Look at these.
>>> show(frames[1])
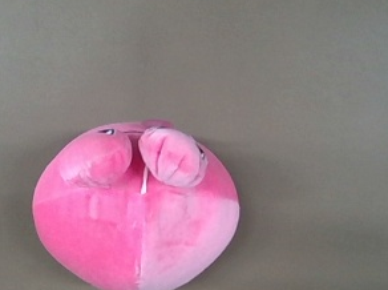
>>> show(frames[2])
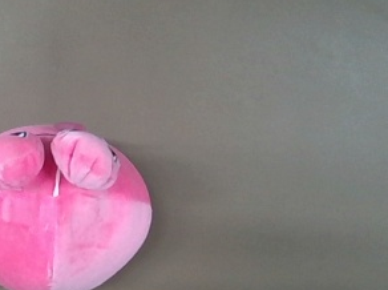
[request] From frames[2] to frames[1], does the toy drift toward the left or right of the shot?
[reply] right
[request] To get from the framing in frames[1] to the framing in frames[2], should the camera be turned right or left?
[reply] right
